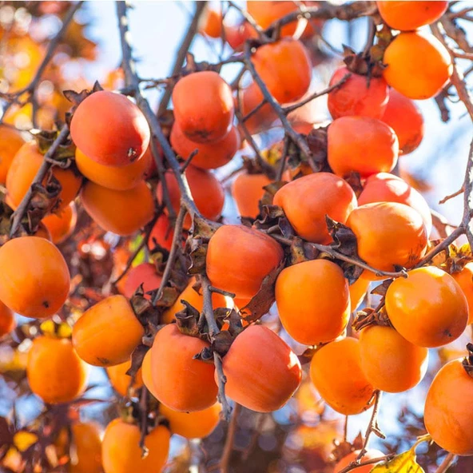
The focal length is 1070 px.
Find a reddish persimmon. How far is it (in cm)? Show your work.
Location: (179, 363)
Edges: (164, 327), (196, 410)
Size in pixels = sqrt((196 - 164)^2 + (410 - 327)^2) = 89 px
Physical size: about 7.2 cm
Distance = focal length * physical size / size in pixels = 1070 * 7.2 / 89 = 86.6 cm
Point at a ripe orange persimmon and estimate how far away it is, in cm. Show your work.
Location: (313, 301)
Edges: (308, 261), (318, 343)
Size in pixels = sqrt((318 - 308)^2 + (343 - 261)^2) = 83 px
Physical size: about 6.6 cm
Distance = focal length * physical size / size in pixels = 1070 * 6.6 / 83 = 85.1 cm
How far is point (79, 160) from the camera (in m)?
1.064
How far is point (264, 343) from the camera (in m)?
0.837
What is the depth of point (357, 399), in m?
0.953
